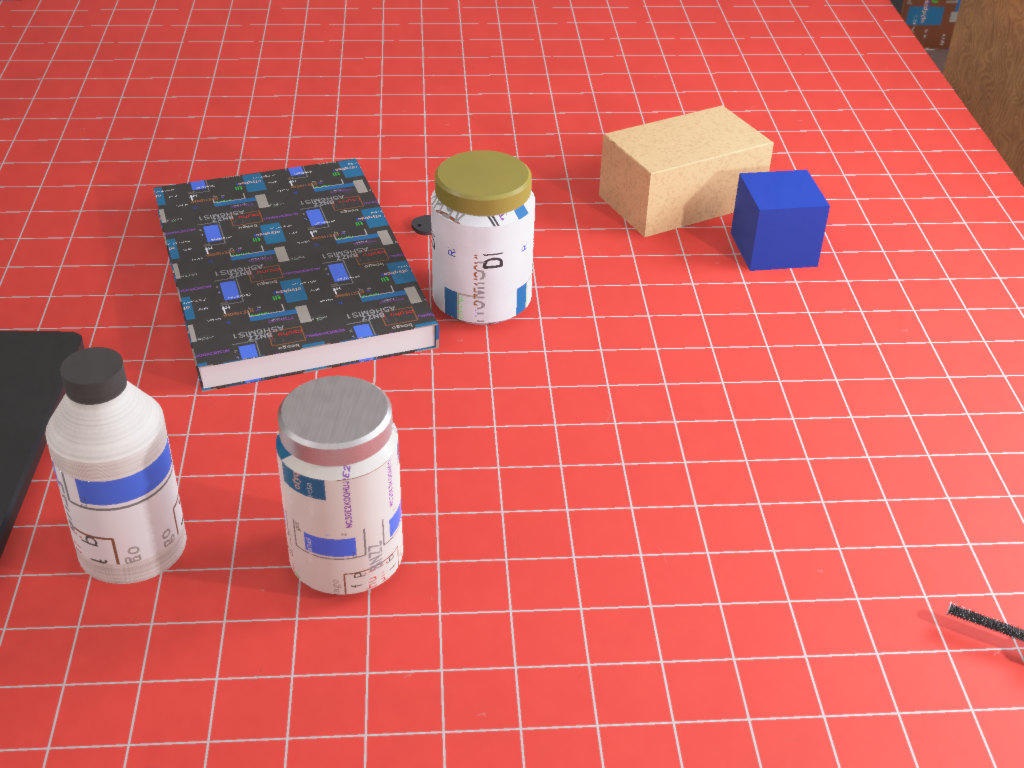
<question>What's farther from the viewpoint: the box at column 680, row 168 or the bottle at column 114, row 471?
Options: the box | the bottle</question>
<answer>the box</answer>
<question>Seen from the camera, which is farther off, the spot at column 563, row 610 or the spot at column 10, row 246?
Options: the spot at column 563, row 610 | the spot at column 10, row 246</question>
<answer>the spot at column 10, row 246</answer>
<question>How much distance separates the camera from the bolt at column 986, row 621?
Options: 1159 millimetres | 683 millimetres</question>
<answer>683 millimetres</answer>
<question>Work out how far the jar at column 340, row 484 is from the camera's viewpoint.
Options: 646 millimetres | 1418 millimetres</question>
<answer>646 millimetres</answer>
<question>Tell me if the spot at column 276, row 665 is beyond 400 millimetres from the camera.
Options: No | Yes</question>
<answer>Yes</answer>
